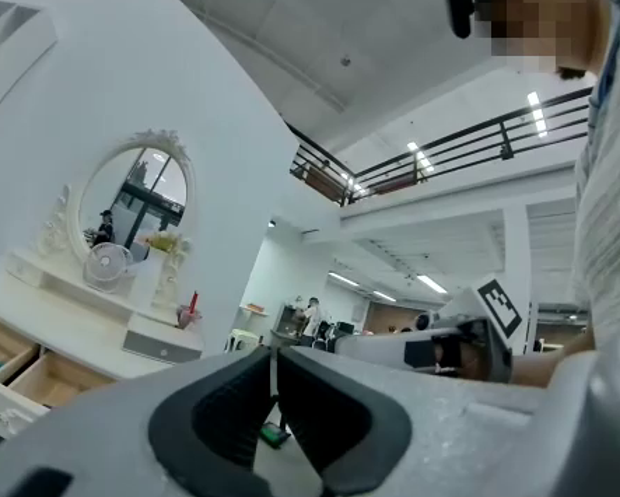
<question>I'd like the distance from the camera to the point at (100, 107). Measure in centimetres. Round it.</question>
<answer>57 centimetres</answer>
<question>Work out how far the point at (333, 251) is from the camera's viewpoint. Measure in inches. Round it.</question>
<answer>195 inches</answer>
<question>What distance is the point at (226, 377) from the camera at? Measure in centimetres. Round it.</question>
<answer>7 centimetres</answer>
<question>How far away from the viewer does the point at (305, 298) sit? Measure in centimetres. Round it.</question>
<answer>453 centimetres</answer>
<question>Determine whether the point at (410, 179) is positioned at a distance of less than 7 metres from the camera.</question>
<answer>yes</answer>
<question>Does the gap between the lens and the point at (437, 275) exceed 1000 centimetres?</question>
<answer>no</answer>
